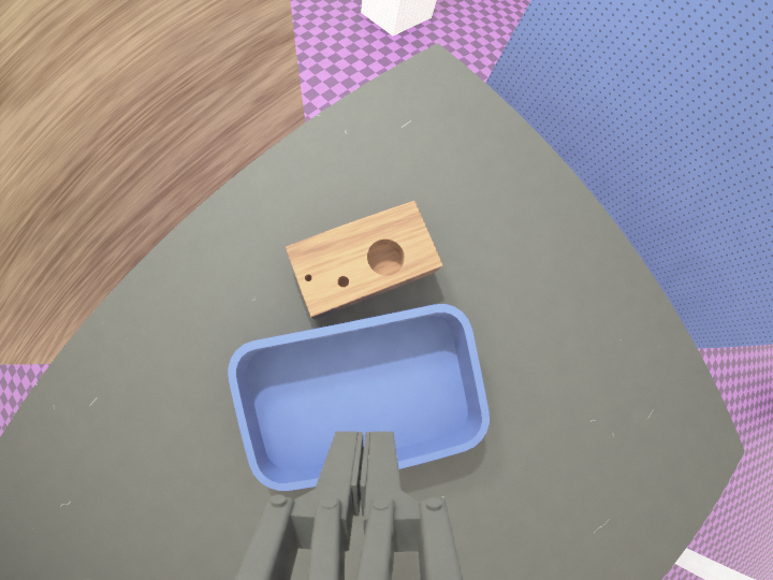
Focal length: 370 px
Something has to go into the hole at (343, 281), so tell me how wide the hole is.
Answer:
0.8 cm
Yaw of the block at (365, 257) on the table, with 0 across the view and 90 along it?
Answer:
22°
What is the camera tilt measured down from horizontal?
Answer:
79°
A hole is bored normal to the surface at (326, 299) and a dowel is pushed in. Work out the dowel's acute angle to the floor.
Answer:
90°
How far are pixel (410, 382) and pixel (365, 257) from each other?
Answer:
10.0 cm
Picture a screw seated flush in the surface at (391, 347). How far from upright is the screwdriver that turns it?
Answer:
0°
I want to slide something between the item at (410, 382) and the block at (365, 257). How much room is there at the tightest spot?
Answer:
0.9 cm
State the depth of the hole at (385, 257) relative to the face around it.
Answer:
1.5 cm
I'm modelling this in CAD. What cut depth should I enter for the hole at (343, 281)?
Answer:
1.0 cm
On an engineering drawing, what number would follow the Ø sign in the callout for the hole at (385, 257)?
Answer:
2.7 cm
